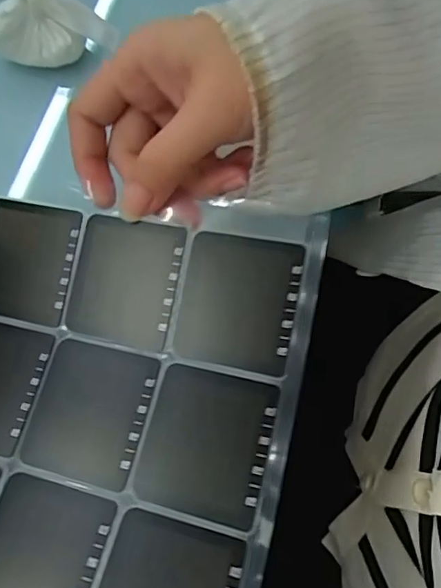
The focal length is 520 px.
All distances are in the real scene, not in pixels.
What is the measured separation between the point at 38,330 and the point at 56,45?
0.185 m

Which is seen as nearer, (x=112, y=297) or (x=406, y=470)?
(x=112, y=297)

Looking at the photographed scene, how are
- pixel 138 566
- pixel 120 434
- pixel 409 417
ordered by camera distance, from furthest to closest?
pixel 409 417 → pixel 120 434 → pixel 138 566

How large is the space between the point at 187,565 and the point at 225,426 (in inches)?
2.03

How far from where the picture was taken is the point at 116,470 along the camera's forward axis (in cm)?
21.4

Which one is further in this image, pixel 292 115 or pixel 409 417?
pixel 409 417

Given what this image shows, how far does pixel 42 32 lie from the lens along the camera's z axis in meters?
0.313

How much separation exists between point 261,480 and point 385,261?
204mm

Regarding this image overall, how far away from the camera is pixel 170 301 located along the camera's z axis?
9.07 inches

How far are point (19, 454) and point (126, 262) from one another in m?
0.094

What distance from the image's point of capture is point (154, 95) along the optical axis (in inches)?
8.83

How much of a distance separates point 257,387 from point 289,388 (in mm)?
13

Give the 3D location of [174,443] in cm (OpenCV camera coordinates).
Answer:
(-1.9, 6.1, 21.5)

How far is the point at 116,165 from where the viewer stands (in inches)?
9.52

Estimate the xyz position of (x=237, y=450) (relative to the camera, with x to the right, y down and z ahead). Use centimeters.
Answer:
(0.7, 6.2, 21.0)

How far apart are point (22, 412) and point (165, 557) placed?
8.8cm

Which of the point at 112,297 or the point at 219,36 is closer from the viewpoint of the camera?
the point at 219,36

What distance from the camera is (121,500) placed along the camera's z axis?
20.9 cm

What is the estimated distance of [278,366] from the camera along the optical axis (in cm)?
21.6

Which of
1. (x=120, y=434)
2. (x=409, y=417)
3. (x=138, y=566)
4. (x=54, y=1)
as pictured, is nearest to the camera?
(x=138, y=566)

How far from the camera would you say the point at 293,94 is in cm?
20.6

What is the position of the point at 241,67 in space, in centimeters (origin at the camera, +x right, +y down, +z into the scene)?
(0.8, -8.7, 19.8)

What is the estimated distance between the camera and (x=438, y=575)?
11.29 inches
